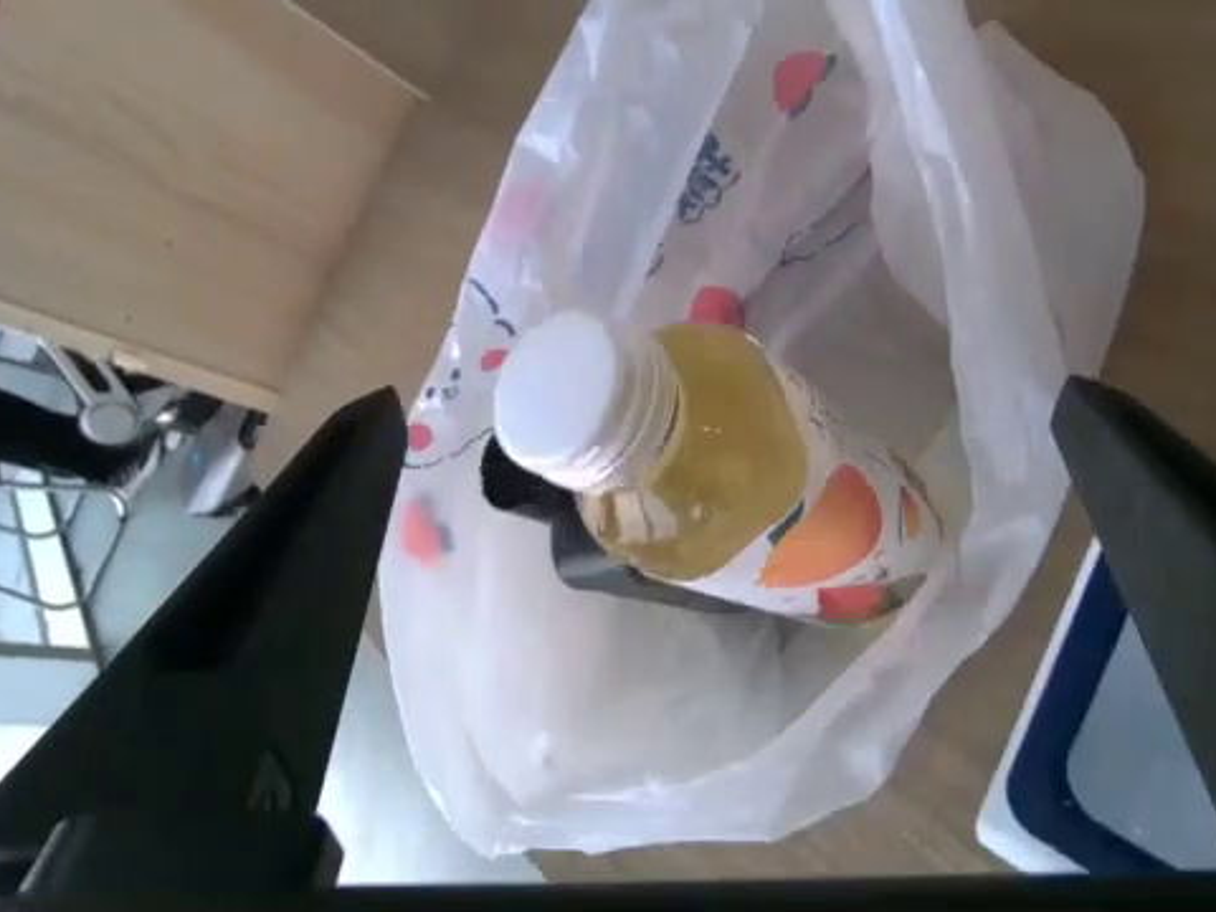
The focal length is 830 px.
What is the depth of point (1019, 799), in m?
0.210
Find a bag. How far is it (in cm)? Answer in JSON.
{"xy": [819, 173], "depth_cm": 34.7}
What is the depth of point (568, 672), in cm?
35.7
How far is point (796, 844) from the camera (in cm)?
30.0
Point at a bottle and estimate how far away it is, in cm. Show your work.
Position in the image: (756, 505)
Opposite edges: (636, 566), (791, 372)
Span in pixels = √((791 − 636)² + (566 − 372)²) = 248 px
True span ≈ 6.6 cm
Depth = focal length × true span / span in pixels = 830 × 6.6 / 248 = 22.1 cm
